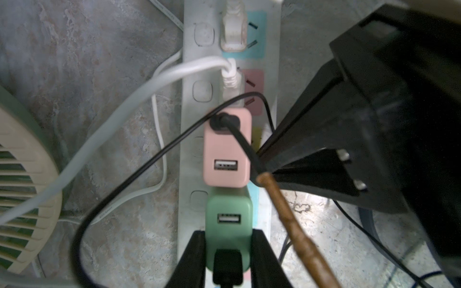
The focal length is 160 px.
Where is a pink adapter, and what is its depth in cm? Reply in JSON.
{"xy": [227, 149], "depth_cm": 8.3}
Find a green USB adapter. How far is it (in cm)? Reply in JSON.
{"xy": [228, 219], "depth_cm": 7.8}
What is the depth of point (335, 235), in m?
0.155
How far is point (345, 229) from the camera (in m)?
0.155
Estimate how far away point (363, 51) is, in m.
0.065
